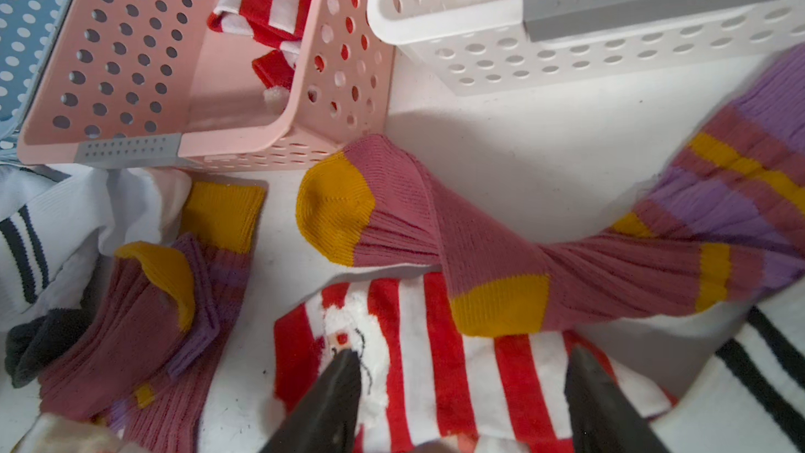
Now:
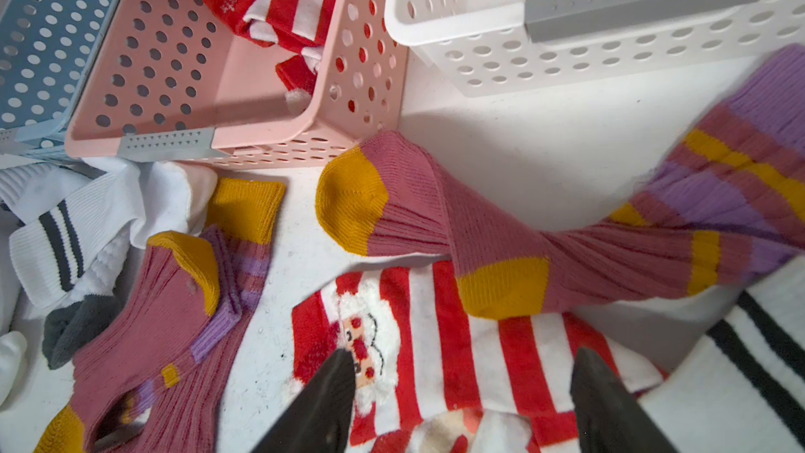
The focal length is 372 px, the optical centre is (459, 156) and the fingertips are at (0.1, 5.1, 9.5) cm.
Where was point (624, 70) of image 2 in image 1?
[627, 69]
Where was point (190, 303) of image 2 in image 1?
[164, 318]
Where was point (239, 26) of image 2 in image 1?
[210, 19]
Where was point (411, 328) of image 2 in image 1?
[400, 345]
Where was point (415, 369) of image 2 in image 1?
[405, 390]
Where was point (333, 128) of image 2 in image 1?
[313, 133]
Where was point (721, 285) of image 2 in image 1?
[730, 301]
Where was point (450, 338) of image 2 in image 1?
[443, 357]
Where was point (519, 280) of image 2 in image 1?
[517, 298]
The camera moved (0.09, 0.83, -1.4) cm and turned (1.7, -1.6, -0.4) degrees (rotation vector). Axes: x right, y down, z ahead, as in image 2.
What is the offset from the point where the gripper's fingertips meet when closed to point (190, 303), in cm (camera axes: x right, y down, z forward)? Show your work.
In image 1: (164, 318)
Lens distortion: small
Without the rotation = (164, 318) rotated by (-1.7, 1.6, 0.4) degrees = (176, 326)
Shift in y = 326 - 303 = 23 px
Pixels from centre = 326 - 156 = 170 px
Depth = (focal length · move down - pixels from centre · move ahead) / shift = (372 · 0.83 - 170 · (-1.4)) / 23 = (308.76 - (-238)) / 23 = 546.76 / 23 = 23.8 cm
Right of the camera ≈ -17.3 cm
Down from the camera ≈ 8.9 cm
From the fingertips = (right, down, depth) - fingertips = (-17.3, 8.9, 23.8) - (0.1, 5.1, 9.5) = (-17.4, 3.8, 14.3) cm
Between the fingers? no
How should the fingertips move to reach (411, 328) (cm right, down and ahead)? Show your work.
In image 1: (400, 345)
Lens distortion: small
Without the rotation = (400, 345) rotated by (-1.7, 1.6, 0.4) degrees = (408, 358)
Shift in y = 358 - 328 = 30 px
Pixels from centre = 358 - 156 = 202 px
Depth = (focal length · move down - pixels from centre · move ahead) / shift = (372 · 0.83 - 202 · (-1.4)) / 30 = (308.76 - (-282.8)) / 30 = 591.56 / 30 = 19.7 cm
Right of the camera ≈ -2.6 cm
Down from the camera ≈ 8.5 cm
From the fingertips = (right, down, depth) - fingertips = (-2.6, 8.5, 19.7) - (0.1, 5.1, 9.5) = (-2.7, 3.4, 10.2) cm
Between the fingers? no
